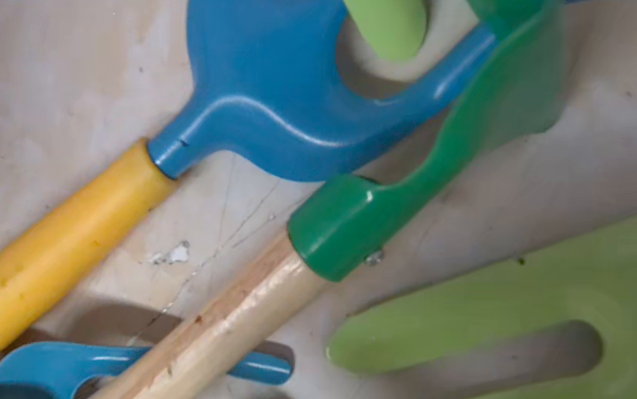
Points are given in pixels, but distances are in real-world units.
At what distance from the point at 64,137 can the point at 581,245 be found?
0.160 meters

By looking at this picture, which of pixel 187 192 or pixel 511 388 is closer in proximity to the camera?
pixel 511 388

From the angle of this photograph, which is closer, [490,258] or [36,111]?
[490,258]

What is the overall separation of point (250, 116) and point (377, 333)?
0.211 ft

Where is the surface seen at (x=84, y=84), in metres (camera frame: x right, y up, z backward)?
(-0.082, 0.037, -0.175)

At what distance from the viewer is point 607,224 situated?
0.133 metres

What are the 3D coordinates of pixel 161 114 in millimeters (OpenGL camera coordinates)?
(-52, 25, -167)

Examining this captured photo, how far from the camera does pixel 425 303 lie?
0.139 meters

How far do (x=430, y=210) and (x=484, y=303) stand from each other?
0.084 ft

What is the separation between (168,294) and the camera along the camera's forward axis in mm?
162

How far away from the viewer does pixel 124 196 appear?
15.0 centimetres

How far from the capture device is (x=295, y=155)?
140 millimetres

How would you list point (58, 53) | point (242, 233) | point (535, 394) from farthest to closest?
1. point (58, 53)
2. point (242, 233)
3. point (535, 394)

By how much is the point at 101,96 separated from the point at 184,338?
8.9 centimetres

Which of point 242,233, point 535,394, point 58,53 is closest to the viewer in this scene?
point 535,394

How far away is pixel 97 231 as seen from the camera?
153 mm

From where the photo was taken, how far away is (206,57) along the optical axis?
141mm

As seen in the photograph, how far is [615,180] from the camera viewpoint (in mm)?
134

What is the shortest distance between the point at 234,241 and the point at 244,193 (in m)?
0.014

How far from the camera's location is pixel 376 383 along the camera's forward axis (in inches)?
5.66

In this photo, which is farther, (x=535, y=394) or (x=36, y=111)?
(x=36, y=111)

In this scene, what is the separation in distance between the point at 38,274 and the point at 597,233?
155mm

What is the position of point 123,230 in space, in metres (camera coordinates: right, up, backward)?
(-0.061, -0.009, -0.156)
